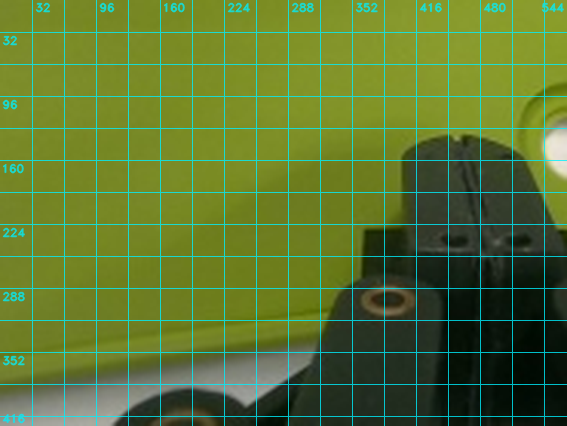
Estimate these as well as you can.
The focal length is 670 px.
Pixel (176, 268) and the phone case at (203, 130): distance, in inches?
1.0 inches.
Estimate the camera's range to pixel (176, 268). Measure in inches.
4.6 inches.
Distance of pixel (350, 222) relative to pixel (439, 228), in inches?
1.5 inches.
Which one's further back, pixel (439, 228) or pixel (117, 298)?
Pixel (117, 298).
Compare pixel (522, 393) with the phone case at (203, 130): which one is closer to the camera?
Pixel (522, 393).
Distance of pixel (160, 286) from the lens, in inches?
4.5 inches.
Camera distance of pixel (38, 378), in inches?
4.2 inches.
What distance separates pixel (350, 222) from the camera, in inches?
4.5 inches.
